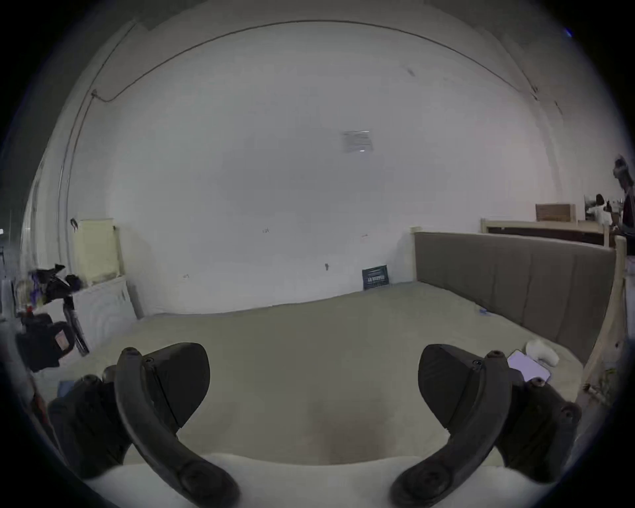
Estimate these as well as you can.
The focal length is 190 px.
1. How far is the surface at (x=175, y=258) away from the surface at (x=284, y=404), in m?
About 1.215 meters.
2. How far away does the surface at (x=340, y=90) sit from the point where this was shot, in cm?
About 103.5 centimeters.
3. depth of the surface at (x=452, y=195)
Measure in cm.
About 116.8 centimeters.
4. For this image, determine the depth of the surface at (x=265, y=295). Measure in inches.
About 45.0 inches.
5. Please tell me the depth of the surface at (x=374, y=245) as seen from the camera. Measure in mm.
About 1170 millimeters.
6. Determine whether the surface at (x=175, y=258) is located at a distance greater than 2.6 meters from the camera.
No.
